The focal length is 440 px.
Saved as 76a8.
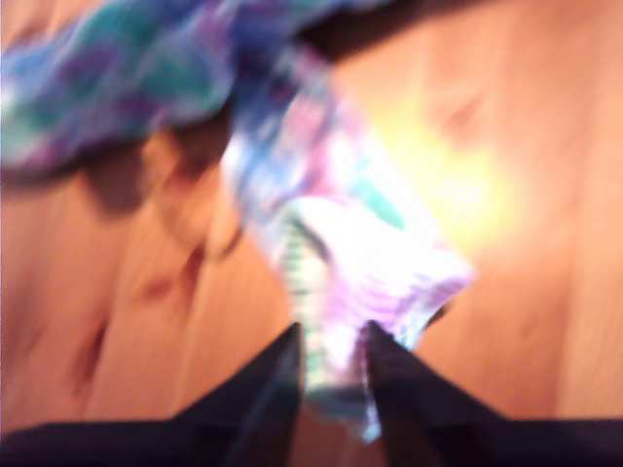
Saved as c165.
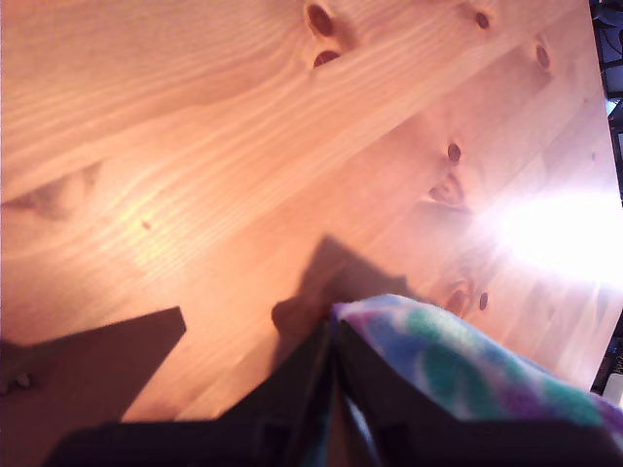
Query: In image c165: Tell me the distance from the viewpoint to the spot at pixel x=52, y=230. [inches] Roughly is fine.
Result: 5
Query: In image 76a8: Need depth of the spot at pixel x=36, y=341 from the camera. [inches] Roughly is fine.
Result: 10
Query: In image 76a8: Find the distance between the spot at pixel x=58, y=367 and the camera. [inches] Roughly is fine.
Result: 10
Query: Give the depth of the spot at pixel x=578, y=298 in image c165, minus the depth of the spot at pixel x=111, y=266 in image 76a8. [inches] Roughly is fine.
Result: 8
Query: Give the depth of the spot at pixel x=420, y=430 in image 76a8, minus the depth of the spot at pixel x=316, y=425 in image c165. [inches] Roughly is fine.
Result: -1
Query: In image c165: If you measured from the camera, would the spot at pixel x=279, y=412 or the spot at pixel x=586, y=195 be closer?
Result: spot at pixel x=279, y=412
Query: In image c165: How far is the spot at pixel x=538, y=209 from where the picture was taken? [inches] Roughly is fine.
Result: 15
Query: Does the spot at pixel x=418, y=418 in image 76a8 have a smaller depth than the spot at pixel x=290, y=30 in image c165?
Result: yes
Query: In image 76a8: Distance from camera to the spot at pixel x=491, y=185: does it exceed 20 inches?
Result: no
